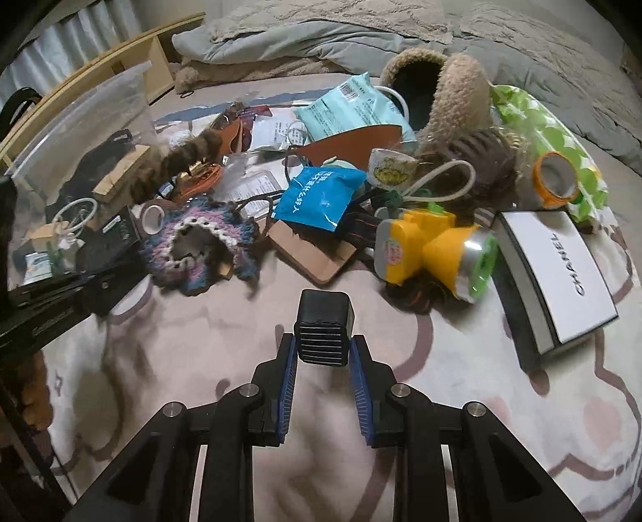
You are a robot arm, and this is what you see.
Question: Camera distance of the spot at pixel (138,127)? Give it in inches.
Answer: Approximately 11.6 inches.

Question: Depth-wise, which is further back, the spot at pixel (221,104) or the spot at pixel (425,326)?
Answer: My answer is the spot at pixel (221,104).

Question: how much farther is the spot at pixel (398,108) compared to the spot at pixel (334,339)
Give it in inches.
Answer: About 5.1 inches.

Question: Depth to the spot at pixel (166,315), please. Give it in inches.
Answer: It's 7.7 inches away.

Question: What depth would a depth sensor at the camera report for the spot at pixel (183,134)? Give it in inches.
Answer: It's about 12.8 inches away.

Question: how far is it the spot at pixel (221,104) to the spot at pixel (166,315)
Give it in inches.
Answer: It's about 19.2 inches.

